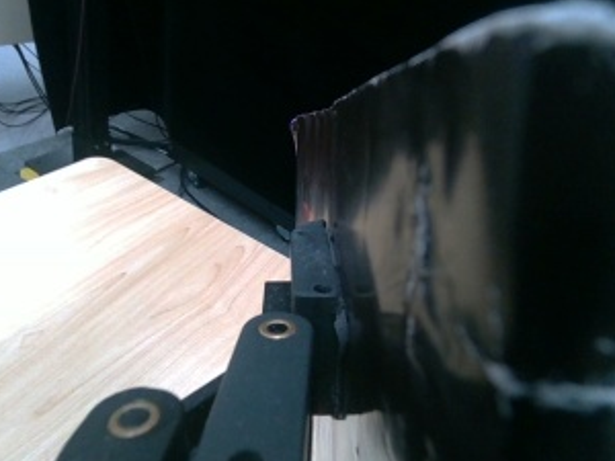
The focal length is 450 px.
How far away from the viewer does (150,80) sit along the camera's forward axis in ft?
4.95

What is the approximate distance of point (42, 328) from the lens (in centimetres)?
35.6

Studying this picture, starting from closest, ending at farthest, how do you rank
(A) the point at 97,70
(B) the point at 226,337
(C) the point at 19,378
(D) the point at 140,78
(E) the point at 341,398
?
1. (E) the point at 341,398
2. (C) the point at 19,378
3. (B) the point at 226,337
4. (A) the point at 97,70
5. (D) the point at 140,78

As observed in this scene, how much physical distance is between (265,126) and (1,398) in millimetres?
1133

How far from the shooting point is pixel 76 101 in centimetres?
132.7

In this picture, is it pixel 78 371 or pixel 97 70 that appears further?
pixel 97 70

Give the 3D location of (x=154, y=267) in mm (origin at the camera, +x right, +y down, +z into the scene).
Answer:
(-154, 37, 442)

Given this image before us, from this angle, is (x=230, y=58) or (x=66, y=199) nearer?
(x=66, y=199)

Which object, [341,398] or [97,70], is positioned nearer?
[341,398]

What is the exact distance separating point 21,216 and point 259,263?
0.826 ft

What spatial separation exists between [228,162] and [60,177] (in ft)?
3.25

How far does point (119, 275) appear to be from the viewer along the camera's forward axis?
423mm

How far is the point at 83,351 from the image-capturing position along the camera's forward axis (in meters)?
0.35

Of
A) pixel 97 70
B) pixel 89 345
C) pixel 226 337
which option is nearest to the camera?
pixel 89 345

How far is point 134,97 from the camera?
1494mm

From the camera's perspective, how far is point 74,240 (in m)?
0.44

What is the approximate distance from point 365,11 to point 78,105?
89.2cm

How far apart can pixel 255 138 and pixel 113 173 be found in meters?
0.87

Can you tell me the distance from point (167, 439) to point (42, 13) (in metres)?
1.45

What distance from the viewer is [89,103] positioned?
4.342 feet

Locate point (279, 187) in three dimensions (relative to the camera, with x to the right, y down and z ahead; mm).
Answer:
(-90, -138, 1424)

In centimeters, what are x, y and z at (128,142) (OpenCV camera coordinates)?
(-65.4, -32.1, 159.6)

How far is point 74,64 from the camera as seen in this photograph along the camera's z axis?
126.3 cm
